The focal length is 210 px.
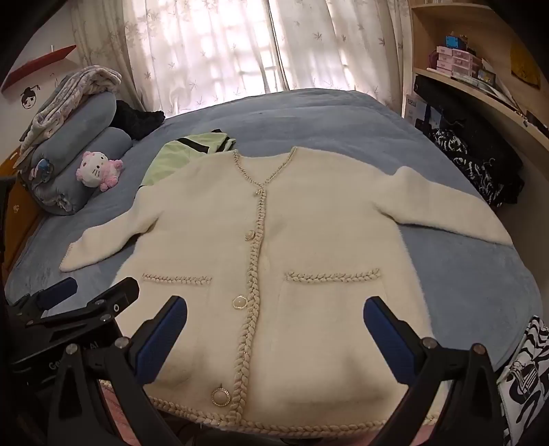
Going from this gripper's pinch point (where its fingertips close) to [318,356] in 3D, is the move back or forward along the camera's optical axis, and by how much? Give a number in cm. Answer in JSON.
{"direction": "forward", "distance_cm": 8.3}

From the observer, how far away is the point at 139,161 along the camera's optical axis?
0.765 m

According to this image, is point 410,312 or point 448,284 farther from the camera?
point 448,284

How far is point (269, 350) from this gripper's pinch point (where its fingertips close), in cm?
14.1

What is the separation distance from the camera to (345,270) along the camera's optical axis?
30.3 centimetres

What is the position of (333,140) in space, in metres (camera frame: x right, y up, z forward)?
(0.186, 0.306, 0.614)

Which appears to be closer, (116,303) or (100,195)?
(116,303)

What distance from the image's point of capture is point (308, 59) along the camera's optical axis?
976 mm

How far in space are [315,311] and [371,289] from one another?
0.085m

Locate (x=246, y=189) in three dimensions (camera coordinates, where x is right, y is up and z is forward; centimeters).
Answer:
(-6.7, 10.7, 48.2)

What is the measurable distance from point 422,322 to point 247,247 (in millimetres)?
292

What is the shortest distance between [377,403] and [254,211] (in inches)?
15.21

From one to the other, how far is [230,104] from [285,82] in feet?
1.319

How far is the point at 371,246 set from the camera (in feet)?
1.073

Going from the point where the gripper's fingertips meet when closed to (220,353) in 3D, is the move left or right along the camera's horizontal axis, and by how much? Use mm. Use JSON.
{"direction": "left", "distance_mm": 67}

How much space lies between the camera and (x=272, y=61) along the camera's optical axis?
1010 mm

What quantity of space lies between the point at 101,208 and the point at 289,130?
2.484 feet

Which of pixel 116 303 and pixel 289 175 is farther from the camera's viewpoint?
pixel 289 175

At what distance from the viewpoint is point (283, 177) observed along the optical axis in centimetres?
49.7

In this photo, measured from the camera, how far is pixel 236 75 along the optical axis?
3.598 ft

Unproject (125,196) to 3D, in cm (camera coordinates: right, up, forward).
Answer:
(-52.8, 13.9, 60.0)

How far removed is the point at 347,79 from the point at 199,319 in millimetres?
1536

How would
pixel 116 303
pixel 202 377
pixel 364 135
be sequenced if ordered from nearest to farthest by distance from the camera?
pixel 116 303 < pixel 202 377 < pixel 364 135

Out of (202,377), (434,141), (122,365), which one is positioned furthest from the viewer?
(434,141)

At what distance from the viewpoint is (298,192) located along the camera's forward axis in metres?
0.449

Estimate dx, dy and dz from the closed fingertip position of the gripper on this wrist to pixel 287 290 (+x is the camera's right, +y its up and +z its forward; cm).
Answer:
(1.5, -4.1, 16.2)

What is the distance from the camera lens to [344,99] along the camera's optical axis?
2.939 ft
